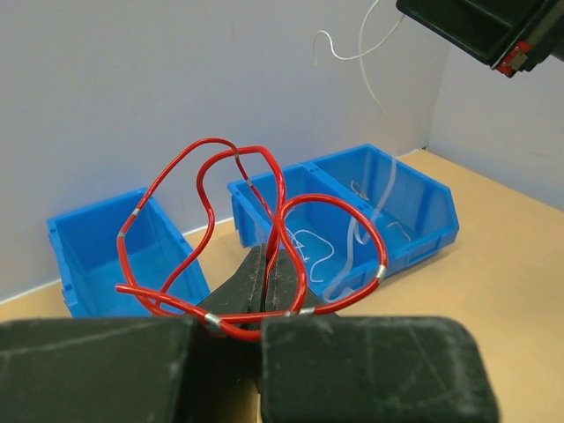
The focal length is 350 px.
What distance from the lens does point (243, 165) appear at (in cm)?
65.3

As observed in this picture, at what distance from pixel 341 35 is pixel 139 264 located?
539 millimetres

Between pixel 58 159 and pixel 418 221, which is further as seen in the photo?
pixel 418 221

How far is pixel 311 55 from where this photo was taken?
2.007 ft

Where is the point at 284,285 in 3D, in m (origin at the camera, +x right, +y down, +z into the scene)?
(0.000, 0.020, 0.099)

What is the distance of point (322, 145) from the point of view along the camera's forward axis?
73.2cm

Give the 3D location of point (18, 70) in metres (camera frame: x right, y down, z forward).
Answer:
(-0.320, -0.176, 0.411)

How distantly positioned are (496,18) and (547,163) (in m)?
0.617

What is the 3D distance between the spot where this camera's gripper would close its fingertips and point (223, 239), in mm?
497

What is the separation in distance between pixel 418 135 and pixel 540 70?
0.282m

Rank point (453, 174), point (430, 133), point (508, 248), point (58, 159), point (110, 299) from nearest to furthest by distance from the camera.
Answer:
point (58, 159), point (110, 299), point (508, 248), point (453, 174), point (430, 133)

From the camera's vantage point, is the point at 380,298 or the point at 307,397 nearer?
the point at 307,397

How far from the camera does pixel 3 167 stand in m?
0.453

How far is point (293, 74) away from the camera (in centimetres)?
61.3

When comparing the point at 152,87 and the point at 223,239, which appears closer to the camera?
the point at 152,87

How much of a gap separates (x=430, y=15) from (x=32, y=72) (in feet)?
1.481

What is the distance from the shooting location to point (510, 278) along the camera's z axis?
1.756ft

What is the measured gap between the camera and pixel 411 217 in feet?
2.050

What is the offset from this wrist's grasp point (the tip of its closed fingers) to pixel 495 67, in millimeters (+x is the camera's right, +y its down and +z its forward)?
(144, -114, 74)

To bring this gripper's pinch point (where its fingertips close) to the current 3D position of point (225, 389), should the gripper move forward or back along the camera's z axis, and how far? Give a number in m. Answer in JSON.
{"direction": "back", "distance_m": 0.094}

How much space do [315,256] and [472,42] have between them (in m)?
0.403

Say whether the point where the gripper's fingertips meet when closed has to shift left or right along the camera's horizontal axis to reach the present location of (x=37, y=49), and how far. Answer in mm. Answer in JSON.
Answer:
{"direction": "left", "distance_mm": 292}

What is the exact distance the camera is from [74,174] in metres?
0.503

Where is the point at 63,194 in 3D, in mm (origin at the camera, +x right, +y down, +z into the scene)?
(-329, -33, 509)

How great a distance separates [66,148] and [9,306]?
26.4 centimetres

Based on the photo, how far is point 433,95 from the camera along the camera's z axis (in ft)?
2.745

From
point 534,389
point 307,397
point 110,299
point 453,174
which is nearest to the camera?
point 307,397
